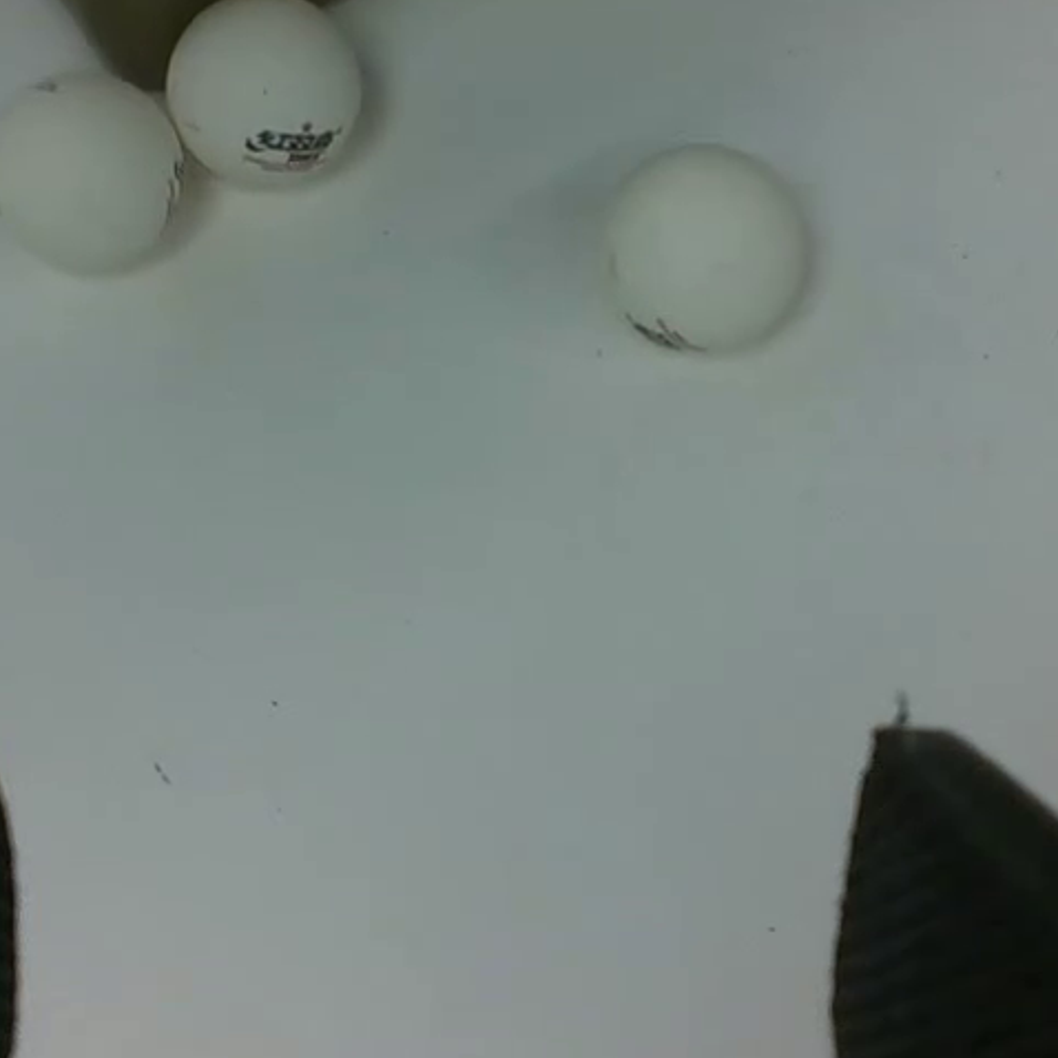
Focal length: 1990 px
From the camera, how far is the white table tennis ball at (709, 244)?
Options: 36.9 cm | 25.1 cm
36.9 cm
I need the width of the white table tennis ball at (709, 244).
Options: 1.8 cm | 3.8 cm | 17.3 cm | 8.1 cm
3.8 cm
